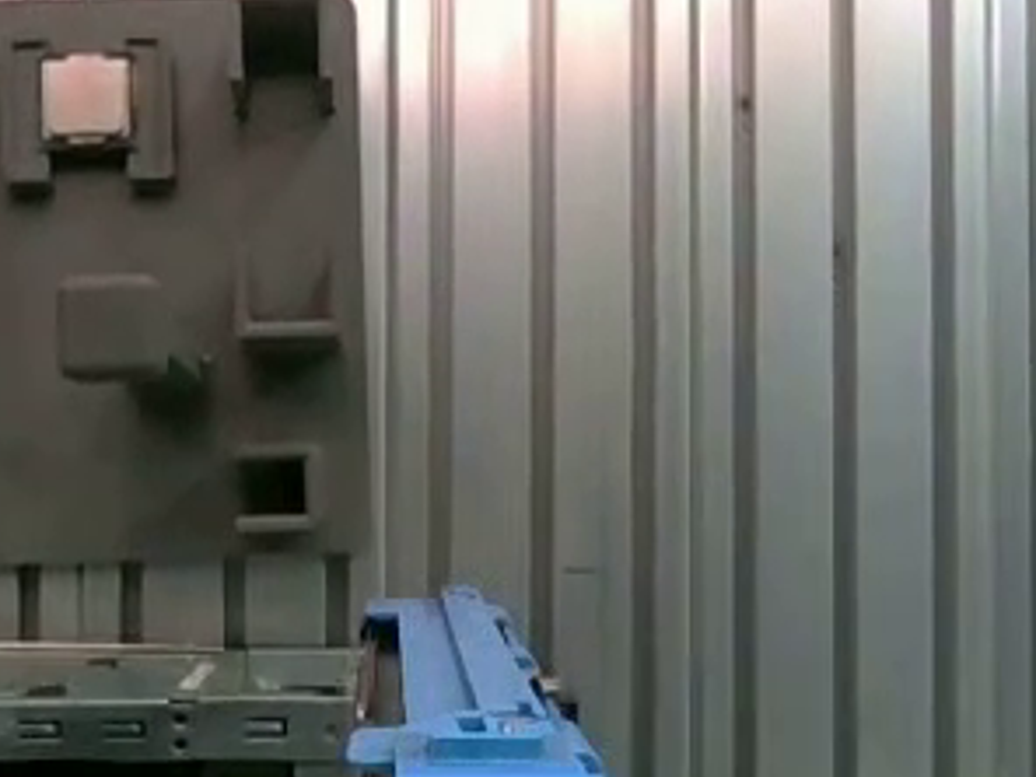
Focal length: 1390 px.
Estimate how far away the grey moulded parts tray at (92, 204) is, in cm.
53.8
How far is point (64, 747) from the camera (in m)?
0.368
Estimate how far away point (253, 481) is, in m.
0.517
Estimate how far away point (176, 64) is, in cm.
53.5
